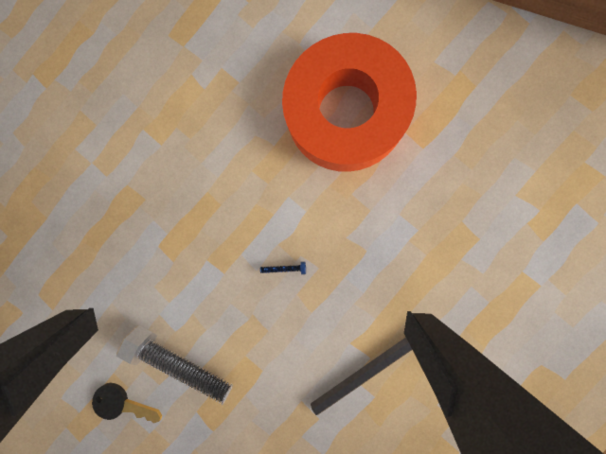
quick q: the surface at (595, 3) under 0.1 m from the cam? no
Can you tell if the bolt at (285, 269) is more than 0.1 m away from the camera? yes
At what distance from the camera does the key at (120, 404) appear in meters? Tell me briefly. Approximately 0.184 m.
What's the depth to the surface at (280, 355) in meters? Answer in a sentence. That's 0.180 m.
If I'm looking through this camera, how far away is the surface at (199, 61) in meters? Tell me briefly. About 0.189 m.
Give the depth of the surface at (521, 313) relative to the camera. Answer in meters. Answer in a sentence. That's 0.169 m.
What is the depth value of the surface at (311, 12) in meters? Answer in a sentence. Its depth is about 0.184 m.
